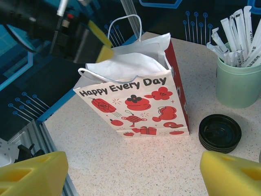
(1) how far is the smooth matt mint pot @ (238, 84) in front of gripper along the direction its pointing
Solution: 287 millimetres
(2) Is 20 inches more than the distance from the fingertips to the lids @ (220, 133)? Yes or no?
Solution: Yes
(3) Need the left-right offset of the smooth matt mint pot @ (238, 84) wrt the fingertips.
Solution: 253 millimetres right
